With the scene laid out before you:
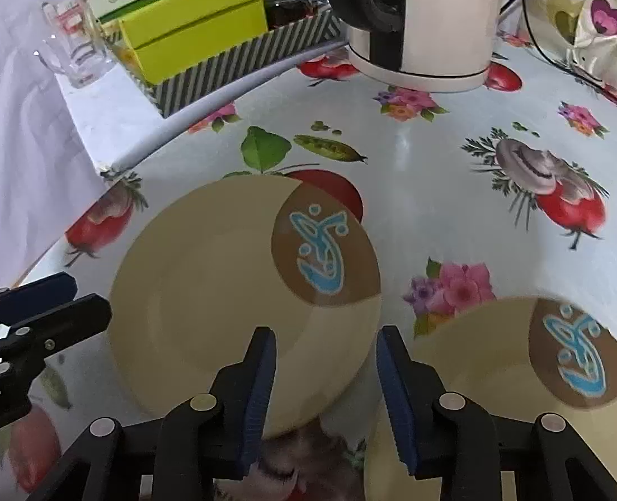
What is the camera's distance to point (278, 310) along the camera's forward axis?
168 millimetres

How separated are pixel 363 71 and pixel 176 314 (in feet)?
0.839

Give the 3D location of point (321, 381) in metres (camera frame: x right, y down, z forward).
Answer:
(0.005, 0.057, 0.141)

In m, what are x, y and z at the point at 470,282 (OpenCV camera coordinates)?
(0.087, 0.017, 0.170)

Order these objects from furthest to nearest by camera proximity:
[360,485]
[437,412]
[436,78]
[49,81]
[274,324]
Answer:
[49,81] → [436,78] → [274,324] → [360,485] → [437,412]

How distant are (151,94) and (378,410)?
11.90 inches

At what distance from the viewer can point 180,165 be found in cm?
24.6

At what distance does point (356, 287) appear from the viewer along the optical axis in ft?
0.527

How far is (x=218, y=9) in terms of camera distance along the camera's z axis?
0.268 metres

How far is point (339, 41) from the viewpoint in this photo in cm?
35.1

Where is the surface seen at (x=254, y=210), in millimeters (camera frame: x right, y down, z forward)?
(-31, -23, 197)

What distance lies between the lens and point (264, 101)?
27.4 centimetres

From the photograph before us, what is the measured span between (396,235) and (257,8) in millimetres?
282

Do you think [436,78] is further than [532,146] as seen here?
Yes

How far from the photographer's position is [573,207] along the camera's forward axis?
0.609 ft

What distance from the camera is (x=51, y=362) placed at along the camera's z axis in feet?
0.575

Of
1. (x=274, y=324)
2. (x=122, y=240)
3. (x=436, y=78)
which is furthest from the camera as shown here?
(x=436, y=78)

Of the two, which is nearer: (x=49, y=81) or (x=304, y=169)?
(x=304, y=169)

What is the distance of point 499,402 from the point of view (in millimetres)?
129

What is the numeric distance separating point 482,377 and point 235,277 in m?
0.135

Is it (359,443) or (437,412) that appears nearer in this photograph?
(437,412)

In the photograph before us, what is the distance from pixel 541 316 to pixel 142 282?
0.213 metres

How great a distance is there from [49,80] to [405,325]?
99.1 cm
